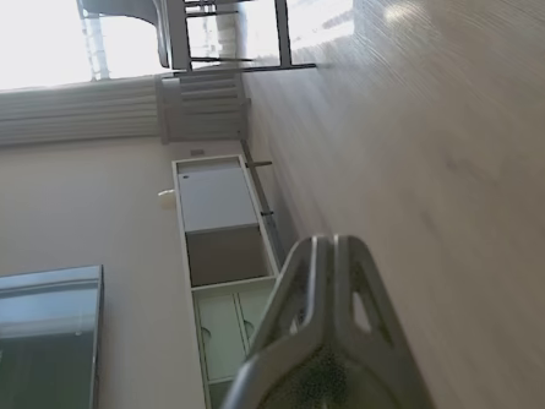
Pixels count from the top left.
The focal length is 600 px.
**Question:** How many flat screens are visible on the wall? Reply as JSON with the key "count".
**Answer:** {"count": 1}

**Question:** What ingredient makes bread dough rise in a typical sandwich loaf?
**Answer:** Yeast

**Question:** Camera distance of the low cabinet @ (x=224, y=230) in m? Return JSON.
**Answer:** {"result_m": 2.50}

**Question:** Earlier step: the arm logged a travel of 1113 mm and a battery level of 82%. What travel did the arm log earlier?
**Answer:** 1113 mm

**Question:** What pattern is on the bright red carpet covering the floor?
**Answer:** The floor isn't covered in red carpet; it is a bare, greyish-brown floor that looks like wood.

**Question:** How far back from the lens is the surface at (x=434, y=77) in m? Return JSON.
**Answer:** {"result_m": 1.07}

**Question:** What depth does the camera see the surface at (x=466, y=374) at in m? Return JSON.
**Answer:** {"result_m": 1.12}

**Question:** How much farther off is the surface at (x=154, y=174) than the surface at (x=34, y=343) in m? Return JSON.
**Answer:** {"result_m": 1.05}

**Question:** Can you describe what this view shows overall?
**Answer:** The camera is turned sideways in a bright room, so the floor fills the right side and the wall is on the left. A low cabinet stands along the wall near a flat screen, with a curtain, a window and some furniture legs toward the top. The gripper's fingers reach in from the bottom.

